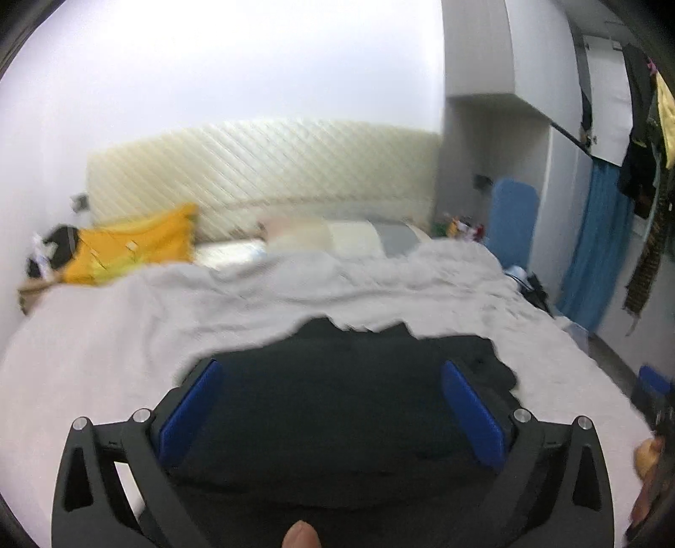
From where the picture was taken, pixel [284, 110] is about 98.9 centimetres away.
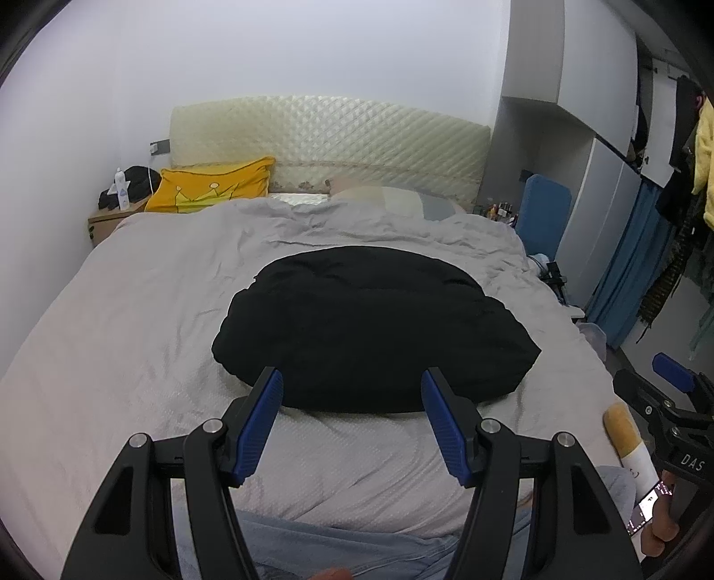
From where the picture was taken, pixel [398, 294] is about 45.7 centimetres away.
